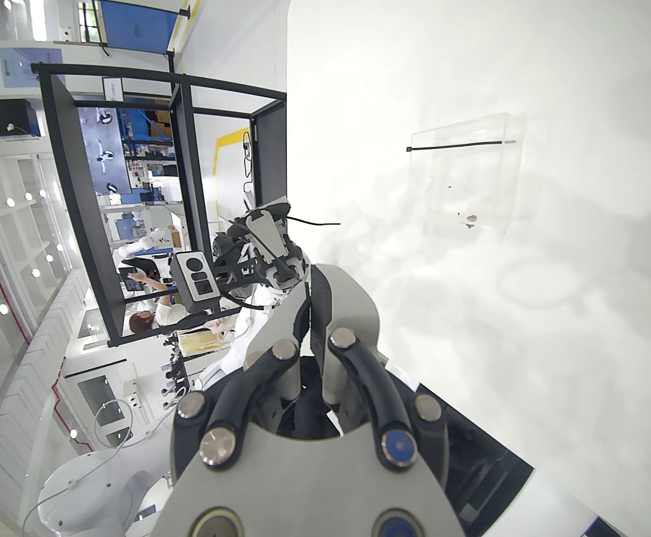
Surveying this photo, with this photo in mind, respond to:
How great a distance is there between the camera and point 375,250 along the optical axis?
390mm

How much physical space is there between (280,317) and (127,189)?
3.99m

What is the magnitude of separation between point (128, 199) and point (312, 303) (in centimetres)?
405.9

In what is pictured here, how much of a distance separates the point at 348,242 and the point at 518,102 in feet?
0.96

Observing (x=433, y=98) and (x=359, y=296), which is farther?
(x=433, y=98)

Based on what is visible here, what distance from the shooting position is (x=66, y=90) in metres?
0.63

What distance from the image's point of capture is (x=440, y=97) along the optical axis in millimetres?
256

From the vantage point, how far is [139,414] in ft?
13.00

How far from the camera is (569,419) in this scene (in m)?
0.21

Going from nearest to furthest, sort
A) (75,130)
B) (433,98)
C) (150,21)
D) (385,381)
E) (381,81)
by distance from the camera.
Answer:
(385,381) → (433,98) → (381,81) → (75,130) → (150,21)

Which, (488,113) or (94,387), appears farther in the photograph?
(94,387)

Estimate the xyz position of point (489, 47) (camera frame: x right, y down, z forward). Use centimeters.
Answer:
(16.8, -21.1, 20.4)

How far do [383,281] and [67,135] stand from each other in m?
0.89

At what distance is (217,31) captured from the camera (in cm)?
213.2

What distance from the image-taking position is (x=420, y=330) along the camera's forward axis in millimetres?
347

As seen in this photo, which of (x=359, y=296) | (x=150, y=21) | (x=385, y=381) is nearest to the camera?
(x=385, y=381)

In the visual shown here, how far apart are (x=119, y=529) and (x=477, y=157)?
2.295ft

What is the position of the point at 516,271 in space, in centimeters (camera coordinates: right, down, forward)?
(20.3, 0.4, 23.2)

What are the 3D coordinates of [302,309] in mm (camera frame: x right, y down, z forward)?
(-5, 18, 104)

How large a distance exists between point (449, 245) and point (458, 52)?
8.09 inches

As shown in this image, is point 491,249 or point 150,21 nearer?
point 491,249

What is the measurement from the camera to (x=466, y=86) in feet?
0.76

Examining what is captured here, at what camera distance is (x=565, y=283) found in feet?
0.66
